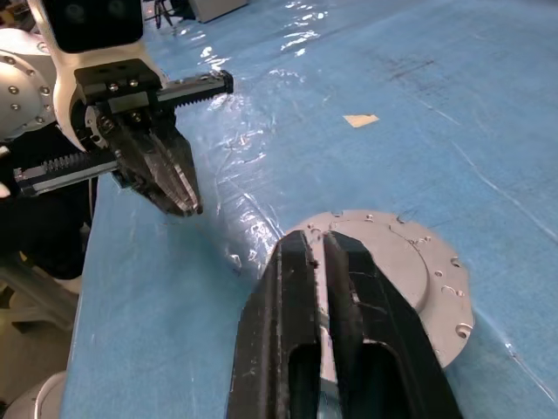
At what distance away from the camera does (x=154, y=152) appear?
15.8 cm

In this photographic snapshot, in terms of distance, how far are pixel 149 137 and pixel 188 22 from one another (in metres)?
0.794

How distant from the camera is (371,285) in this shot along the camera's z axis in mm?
72

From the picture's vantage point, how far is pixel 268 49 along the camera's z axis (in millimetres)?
537

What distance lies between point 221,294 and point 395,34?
40.9cm

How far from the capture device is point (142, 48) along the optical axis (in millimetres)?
175

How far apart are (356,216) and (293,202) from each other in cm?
9.9

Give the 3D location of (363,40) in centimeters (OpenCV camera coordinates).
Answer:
(12.0, -22.8, 46.4)

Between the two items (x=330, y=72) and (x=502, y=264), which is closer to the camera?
(x=502, y=264)

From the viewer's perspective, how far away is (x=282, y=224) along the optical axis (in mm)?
260

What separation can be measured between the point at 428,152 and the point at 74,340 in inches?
11.66

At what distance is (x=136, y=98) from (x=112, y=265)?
0.542 feet

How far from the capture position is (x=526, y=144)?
250 mm

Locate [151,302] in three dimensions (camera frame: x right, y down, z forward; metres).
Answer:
(-0.087, 0.066, 0.245)

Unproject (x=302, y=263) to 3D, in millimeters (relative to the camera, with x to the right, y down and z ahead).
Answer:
(6, 12, 80)

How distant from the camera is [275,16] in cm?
66.4

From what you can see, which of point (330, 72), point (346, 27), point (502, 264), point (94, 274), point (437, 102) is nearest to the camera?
point (502, 264)

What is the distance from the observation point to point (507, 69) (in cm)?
32.5

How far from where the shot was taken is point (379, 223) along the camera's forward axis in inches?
6.65

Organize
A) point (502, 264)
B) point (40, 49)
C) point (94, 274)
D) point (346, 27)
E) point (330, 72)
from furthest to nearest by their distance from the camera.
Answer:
1. point (346, 27)
2. point (330, 72)
3. point (94, 274)
4. point (40, 49)
5. point (502, 264)

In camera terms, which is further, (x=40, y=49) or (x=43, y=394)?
(x=43, y=394)

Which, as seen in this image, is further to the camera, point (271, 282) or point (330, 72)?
point (330, 72)
